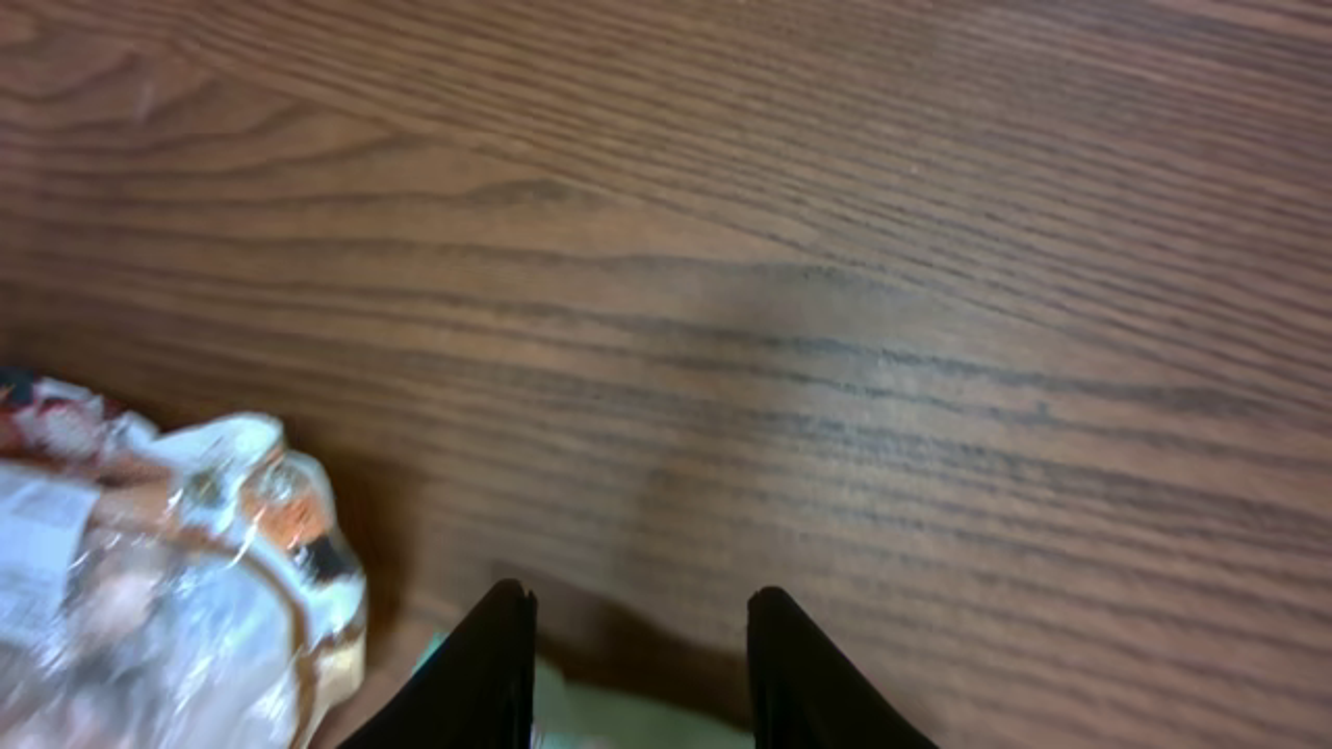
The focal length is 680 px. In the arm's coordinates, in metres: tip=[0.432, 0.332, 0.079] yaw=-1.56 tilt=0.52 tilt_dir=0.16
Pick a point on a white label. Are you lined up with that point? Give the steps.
White label: at (48, 502)
Where the gripper would land: (689, 531)
Offset right in the picture: about -0.157 m
Offset up in the picture: about 0.008 m
Picture right, in the arm's axes = (cos(yaw), sin(yaw)) = (cos(-1.56), sin(-1.56)) = (0.011, -1.000)
Picture up, in the arm's axes = (-sin(yaw), cos(yaw)) = (1.000, 0.011)
Move = offset right * picture right + offset up * picture up = -0.157 * (0.011, -1.000) + 0.008 * (1.000, 0.011) = (0.006, 0.157) m
New position = tip + move = (0.432, 0.332) + (0.006, 0.157) = (0.438, 0.489) m
Length of the move = sqrt(0.006^2 + 0.157^2) = 0.157 m
Lined up (within 0.02 m)? 0.157 >= 0.02, so no
